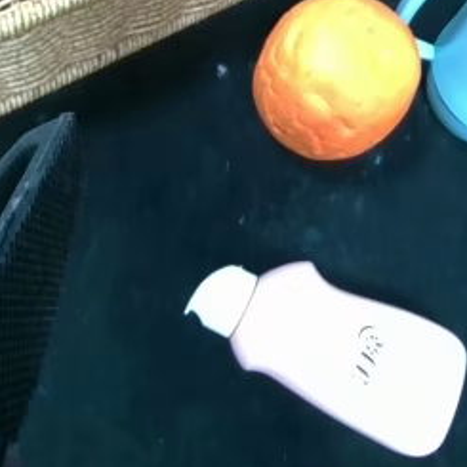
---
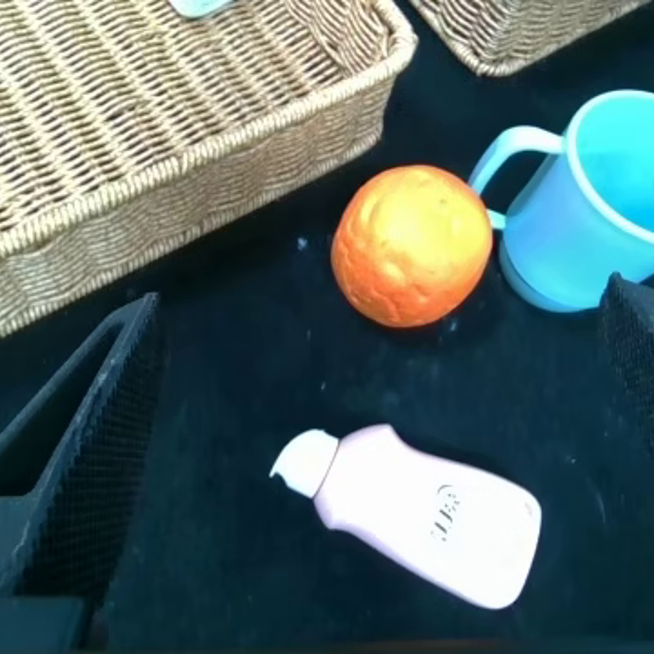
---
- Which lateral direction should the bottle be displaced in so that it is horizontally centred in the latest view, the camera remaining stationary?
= left
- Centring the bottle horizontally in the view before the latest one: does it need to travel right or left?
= left
